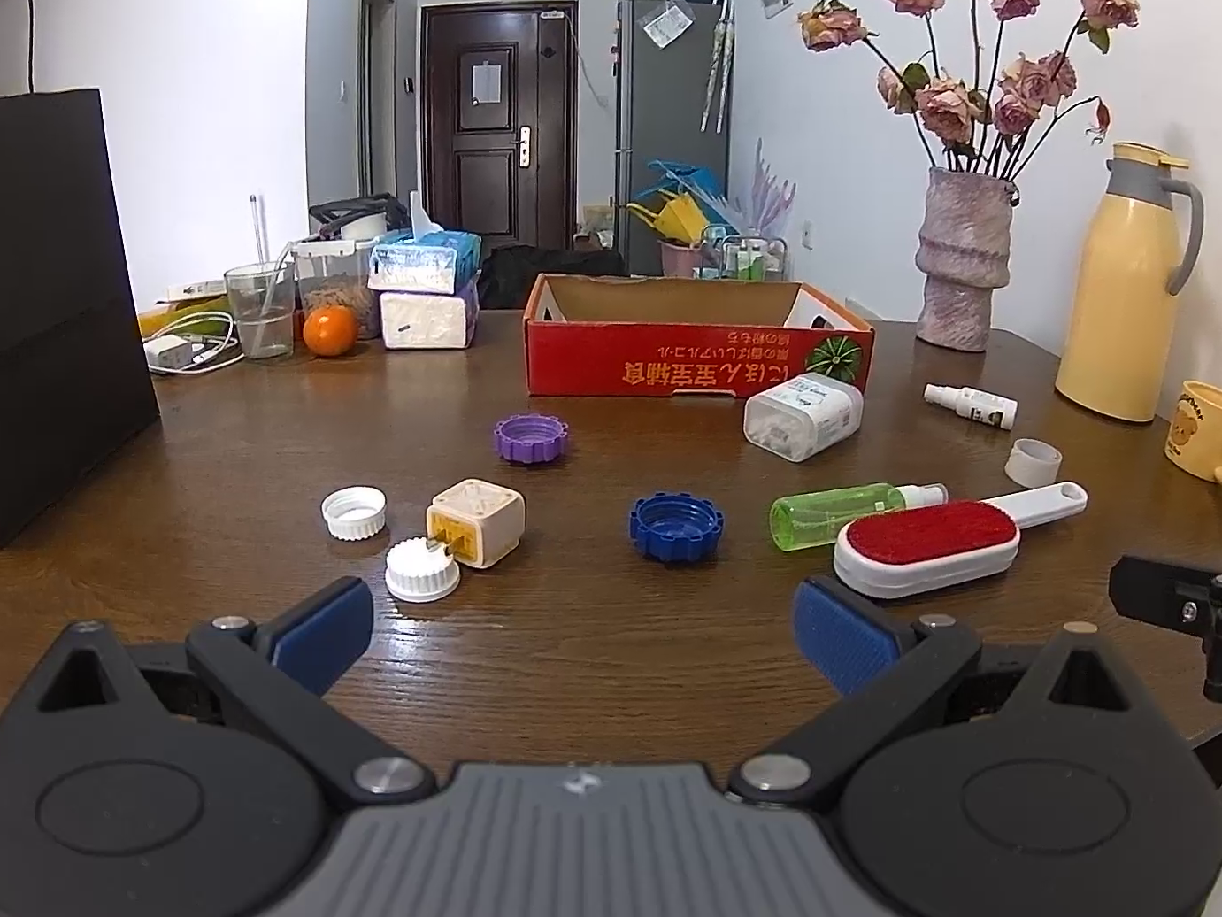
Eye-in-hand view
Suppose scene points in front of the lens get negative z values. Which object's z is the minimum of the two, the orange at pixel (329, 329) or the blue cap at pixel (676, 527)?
the orange
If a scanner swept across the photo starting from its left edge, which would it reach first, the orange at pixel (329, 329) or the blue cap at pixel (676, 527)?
the orange
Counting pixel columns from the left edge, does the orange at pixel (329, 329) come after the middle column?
no
